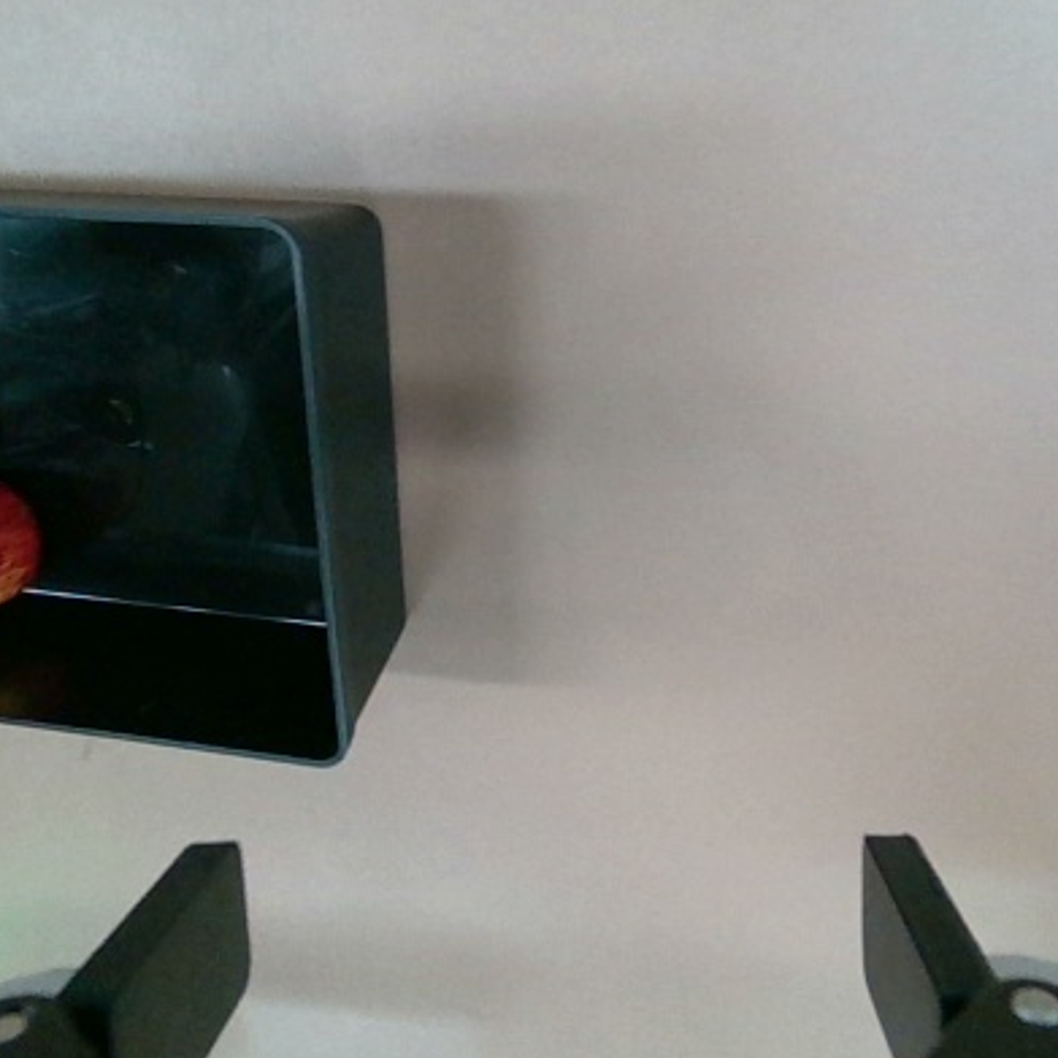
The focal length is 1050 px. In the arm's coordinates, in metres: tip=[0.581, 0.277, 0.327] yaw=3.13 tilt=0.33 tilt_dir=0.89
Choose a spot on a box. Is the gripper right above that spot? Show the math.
Box: at (336, 469)
Where the gripper would land: (745, 338)
Error right in the image ≈ -0.154 m
Error up in the image ≈ -0.035 m
Image right, in the arm's axes = (cos(yaw), sin(yaw)) = (cos(3.13), sin(3.13)) = (-1.000, 0.012)
Image up, in the arm's axes = (-sin(yaw), cos(yaw)) = (-0.012, -1.000)
Move = error right * image right + error up * image up = -0.154 * (-1.000, 0.012) + (-0.035) * (-0.012, -1.000) = (0.154, 0.033) m
New position = tip + move = (0.581, 0.277) + (0.154, 0.033) = (0.735, 0.310) m
Length of the move = sqrt(0.154^2 + 0.033^2) = 0.157 m
Lined up (within 0.02 m)? 0.157 >= 0.02, so no
